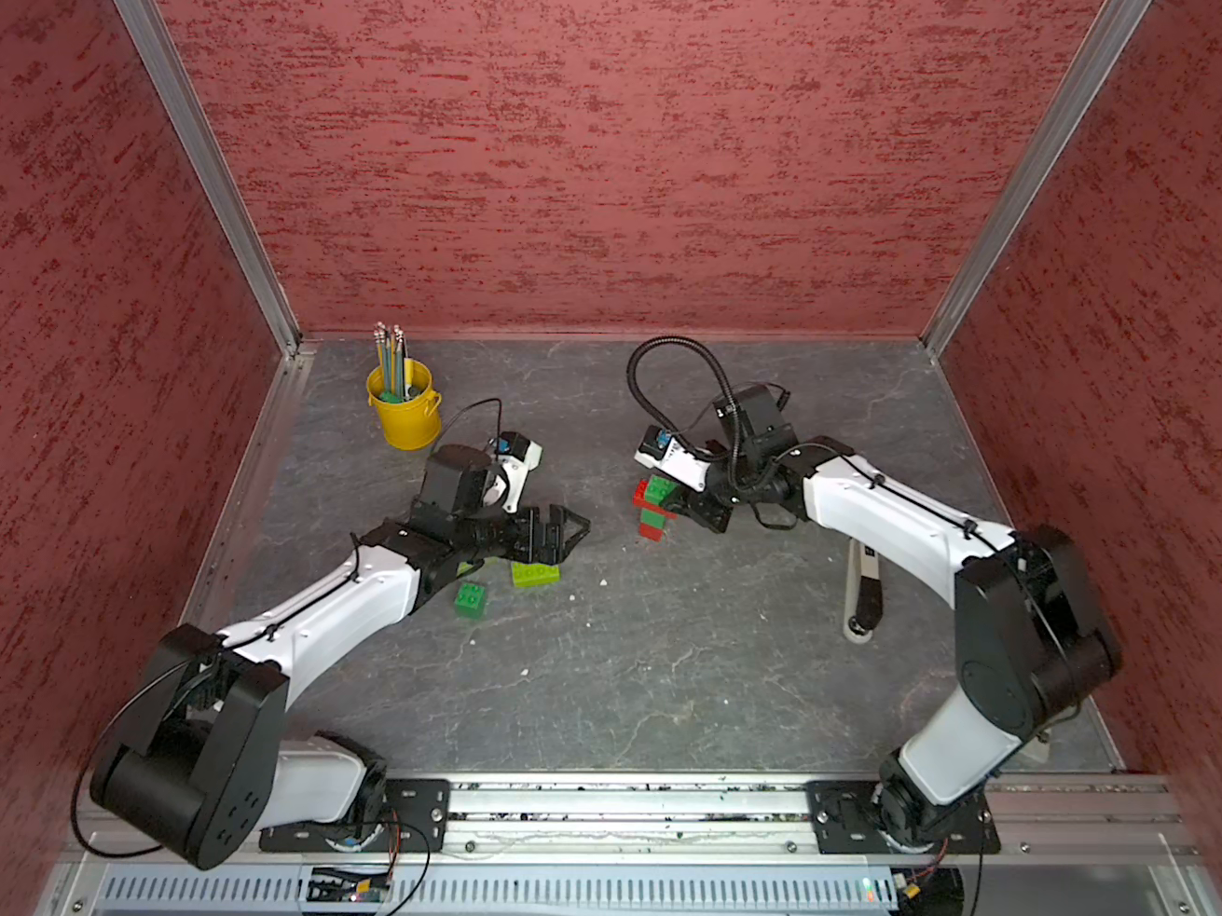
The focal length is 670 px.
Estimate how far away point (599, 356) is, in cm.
120.5
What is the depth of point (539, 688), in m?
0.848
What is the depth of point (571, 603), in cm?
92.2
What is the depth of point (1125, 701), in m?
0.836
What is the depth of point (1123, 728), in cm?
84.3
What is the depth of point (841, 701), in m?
0.847
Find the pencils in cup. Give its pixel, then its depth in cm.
(392, 361), 100.8 cm
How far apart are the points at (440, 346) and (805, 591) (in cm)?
73.4
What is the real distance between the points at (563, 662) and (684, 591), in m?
0.193
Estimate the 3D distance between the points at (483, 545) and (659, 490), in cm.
26.7
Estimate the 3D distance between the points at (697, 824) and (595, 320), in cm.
79.5
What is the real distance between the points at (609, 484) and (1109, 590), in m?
0.666
